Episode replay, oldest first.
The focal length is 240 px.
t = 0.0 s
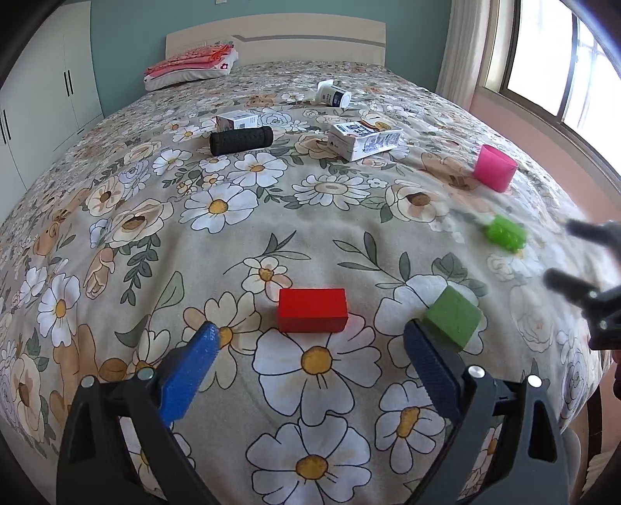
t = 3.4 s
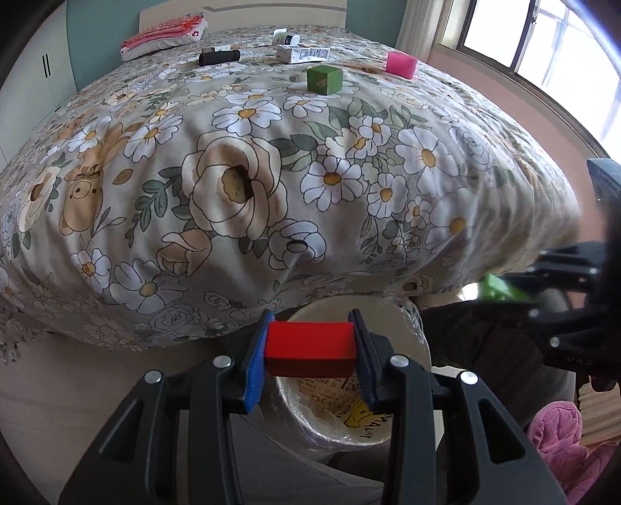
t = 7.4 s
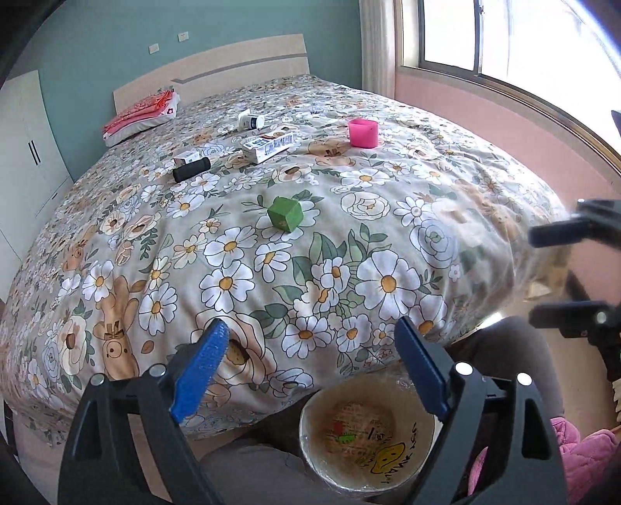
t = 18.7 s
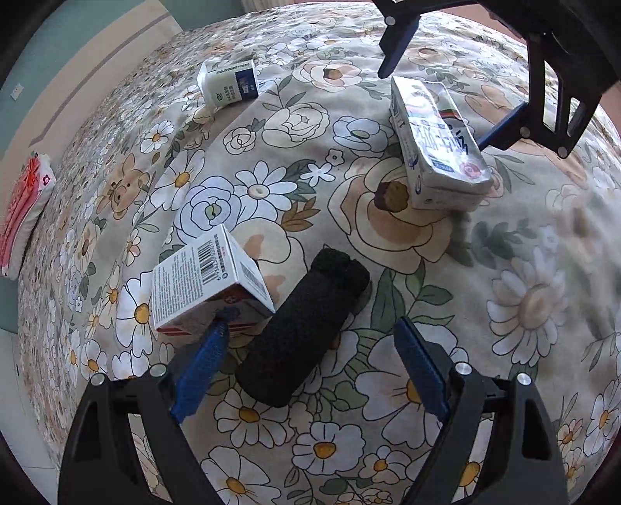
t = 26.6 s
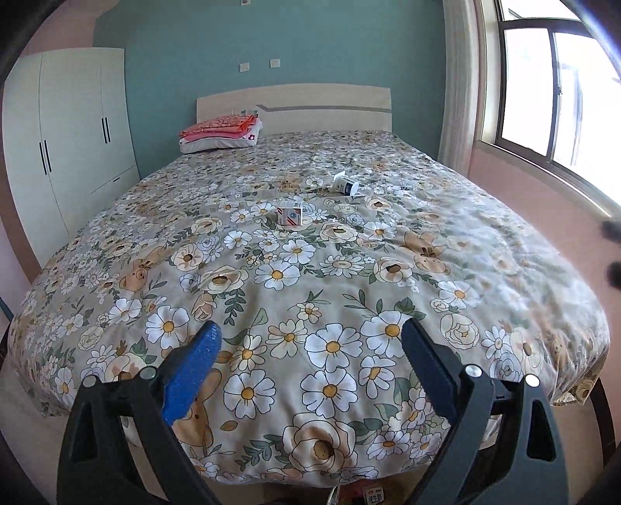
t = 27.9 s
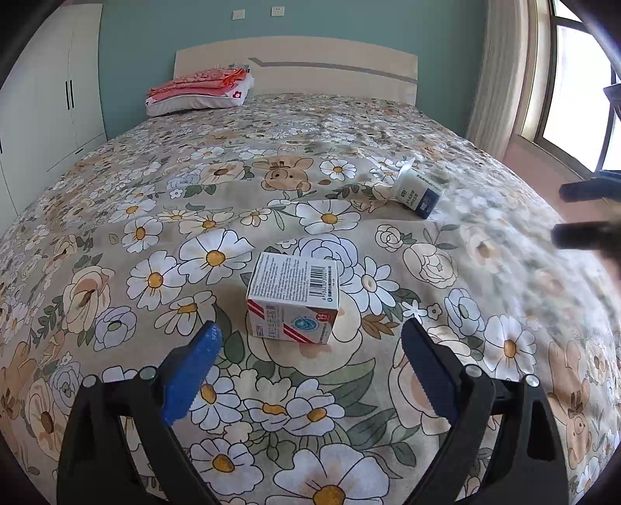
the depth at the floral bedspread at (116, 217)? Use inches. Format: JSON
{"answer_in": 10.2}

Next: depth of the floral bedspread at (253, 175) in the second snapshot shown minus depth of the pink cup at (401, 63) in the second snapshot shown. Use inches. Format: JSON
{"answer_in": -6.9}

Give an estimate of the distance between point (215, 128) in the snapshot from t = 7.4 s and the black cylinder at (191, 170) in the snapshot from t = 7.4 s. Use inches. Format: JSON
{"answer_in": 16.7}

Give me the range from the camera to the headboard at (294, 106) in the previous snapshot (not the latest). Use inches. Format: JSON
{"answer_in": 69.5}

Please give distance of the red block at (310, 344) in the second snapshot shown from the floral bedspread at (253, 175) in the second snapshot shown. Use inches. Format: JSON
{"answer_in": 5.2}

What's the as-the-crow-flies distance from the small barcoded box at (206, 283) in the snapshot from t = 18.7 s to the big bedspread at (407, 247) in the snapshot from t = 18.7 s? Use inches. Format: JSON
{"answer_in": 4.5}

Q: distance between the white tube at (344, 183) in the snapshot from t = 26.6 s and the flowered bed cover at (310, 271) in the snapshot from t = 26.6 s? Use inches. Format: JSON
{"answer_in": 14.3}

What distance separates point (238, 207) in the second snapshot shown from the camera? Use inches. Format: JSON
{"answer_in": 6.8}

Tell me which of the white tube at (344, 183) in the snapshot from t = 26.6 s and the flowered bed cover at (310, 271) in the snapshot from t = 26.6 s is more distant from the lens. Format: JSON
{"answer": "white tube"}

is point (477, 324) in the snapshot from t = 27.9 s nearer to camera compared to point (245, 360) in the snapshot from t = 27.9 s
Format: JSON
{"answer": false}

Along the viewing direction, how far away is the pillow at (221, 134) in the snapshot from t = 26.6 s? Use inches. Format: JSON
{"answer_in": 58.8}

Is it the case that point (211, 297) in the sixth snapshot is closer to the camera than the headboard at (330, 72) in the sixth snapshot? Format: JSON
{"answer": true}

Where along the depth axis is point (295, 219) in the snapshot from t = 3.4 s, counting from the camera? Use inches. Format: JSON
{"answer_in": 7.2}

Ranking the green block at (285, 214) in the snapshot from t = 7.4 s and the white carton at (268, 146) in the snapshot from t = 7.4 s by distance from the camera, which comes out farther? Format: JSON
{"answer": "white carton"}

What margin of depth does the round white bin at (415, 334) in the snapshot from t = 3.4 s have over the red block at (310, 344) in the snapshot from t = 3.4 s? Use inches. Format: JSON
{"answer_in": 9.5}

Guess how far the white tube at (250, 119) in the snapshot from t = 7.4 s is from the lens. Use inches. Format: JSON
{"answer_in": 23.7}

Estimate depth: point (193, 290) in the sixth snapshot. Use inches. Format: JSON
{"answer_in": 7.1}

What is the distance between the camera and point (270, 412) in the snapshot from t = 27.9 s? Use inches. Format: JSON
{"answer_in": 4.8}

